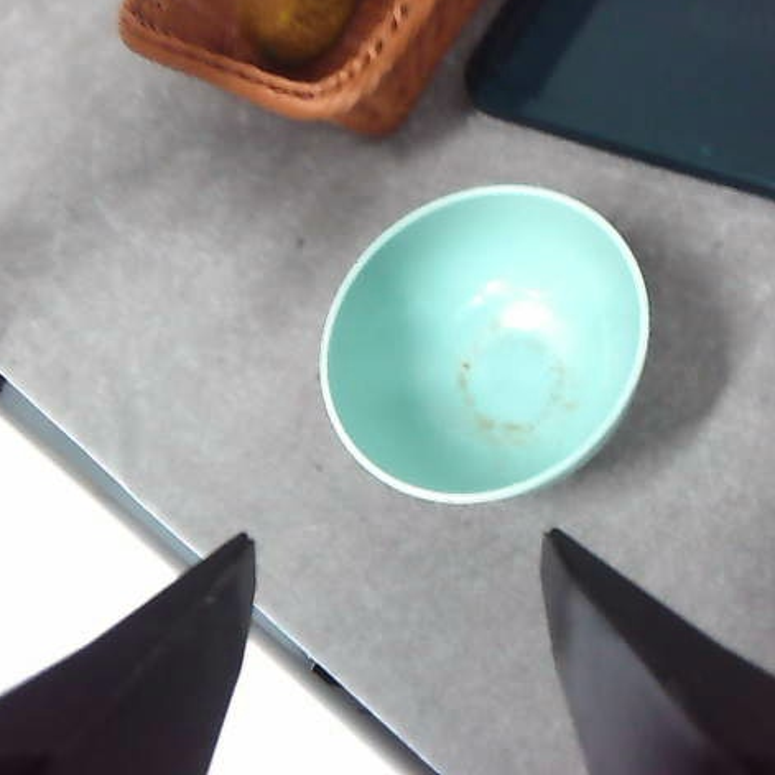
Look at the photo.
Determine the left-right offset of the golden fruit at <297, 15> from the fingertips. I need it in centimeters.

left: 5.1 centimetres

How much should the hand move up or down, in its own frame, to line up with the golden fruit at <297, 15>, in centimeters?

up: 10.8 centimetres

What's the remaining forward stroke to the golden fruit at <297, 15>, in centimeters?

approximately 32.7 centimetres

